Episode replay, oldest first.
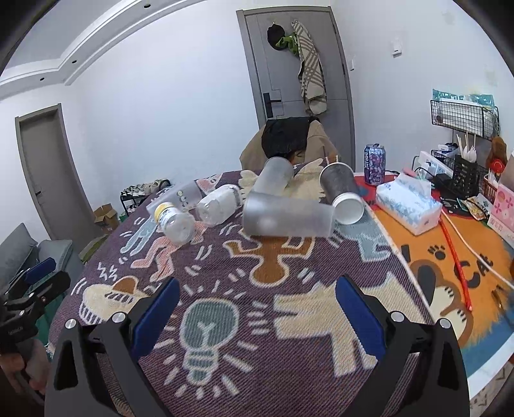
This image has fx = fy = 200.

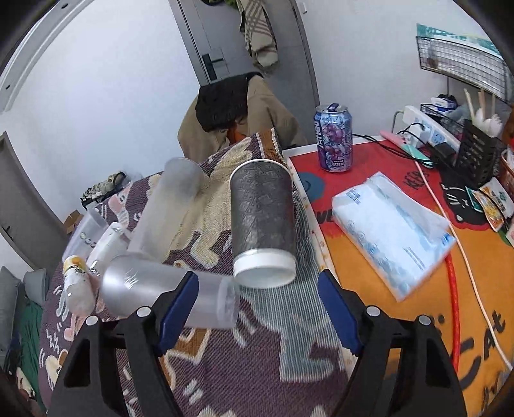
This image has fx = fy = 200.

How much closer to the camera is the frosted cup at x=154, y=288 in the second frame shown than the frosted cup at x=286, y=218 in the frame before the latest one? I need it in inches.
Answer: 6.2 inches
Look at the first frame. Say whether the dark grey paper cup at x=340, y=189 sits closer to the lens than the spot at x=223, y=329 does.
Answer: No
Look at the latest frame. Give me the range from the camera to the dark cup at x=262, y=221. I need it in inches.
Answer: 7.5 inches
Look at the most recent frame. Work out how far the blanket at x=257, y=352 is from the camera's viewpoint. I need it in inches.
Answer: 6.3 inches
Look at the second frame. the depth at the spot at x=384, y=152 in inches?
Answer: 13.2 inches
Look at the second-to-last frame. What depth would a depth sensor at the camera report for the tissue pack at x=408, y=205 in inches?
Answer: 11.5 inches
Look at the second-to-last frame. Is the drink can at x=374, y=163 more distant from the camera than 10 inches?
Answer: Yes
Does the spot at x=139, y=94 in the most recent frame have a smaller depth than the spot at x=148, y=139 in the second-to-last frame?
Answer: Yes
